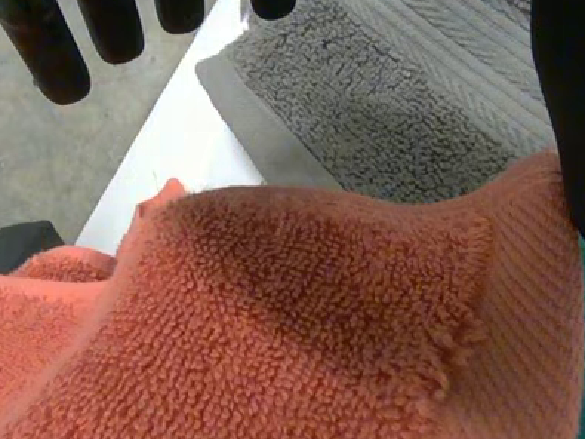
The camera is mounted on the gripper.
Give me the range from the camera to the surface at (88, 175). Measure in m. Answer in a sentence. The distance between the camera and the surface at (88, 175) comes out to 0.53 meters.
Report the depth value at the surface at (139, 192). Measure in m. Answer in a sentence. From where the picture was taken, the surface at (139, 192) is about 0.45 meters away.
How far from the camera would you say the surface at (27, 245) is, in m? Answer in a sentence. The estimated depth of the surface at (27, 245) from the camera is 0.41 meters.
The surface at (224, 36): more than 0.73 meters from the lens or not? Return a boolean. false
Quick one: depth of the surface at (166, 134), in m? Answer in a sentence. The surface at (166, 134) sits 0.47 meters from the camera.
